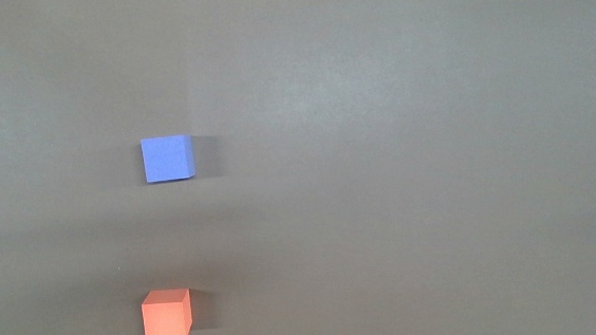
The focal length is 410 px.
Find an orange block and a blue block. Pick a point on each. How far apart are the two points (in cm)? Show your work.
Orange block: at (167, 312), depth ~ 60.8 cm
Blue block: at (167, 154), depth ~ 56.6 cm
Difference in the image plane ~ 22.8 cm
Depth difference = 60.8 - 56.6 = 4.2 cm
Total distance = sqrt(difference in the image plane**2 + depth difference**2) = sqrt(22.8**2 + 4.2**2) = 23.2 cm
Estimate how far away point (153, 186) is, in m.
0.635
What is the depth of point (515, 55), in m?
0.595
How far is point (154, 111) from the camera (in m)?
0.614
